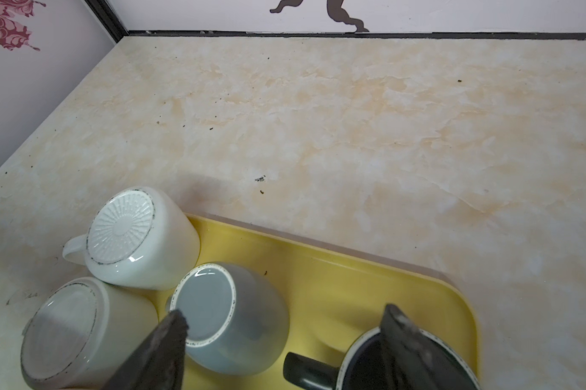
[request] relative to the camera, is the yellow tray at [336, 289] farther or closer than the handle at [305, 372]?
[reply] farther
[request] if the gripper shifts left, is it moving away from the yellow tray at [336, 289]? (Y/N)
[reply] Y
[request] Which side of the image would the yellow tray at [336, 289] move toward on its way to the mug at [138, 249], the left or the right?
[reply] left
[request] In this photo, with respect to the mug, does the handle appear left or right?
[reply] right
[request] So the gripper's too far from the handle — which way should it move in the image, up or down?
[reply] down
